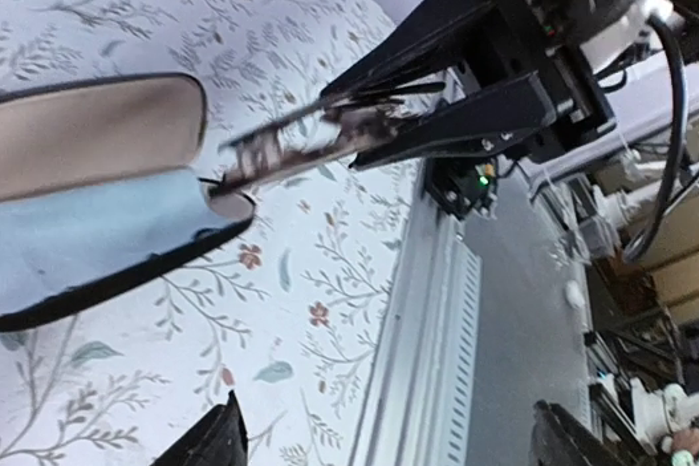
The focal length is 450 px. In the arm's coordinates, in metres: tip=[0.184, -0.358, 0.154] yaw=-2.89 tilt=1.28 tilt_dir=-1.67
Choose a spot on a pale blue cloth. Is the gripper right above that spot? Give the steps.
Pale blue cloth: at (37, 247)
Spot straight below the gripper: (144, 442)
Error right in the image ≈ -0.077 m
Error up in the image ≈ 0.060 m
Image right, in the arm's axes = (cos(yaw), sin(yaw)) = (cos(-2.89), sin(-2.89)) = (-0.969, -0.249)
Image up, in the arm's axes = (-sin(yaw), cos(yaw)) = (0.249, -0.969)
Move = error right × image right + error up × image up = -0.077 × (-0.969, -0.249) + 0.060 × (0.249, -0.969) = (0.090, -0.039) m
New position = tip + move = (0.184, -0.358) + (0.090, -0.039) = (0.274, -0.397) m
Length of the move = √(0.090² + (-0.039)²) = 0.098 m
Lined up (within 0.02 m)? 0.098 ≥ 0.02, so no
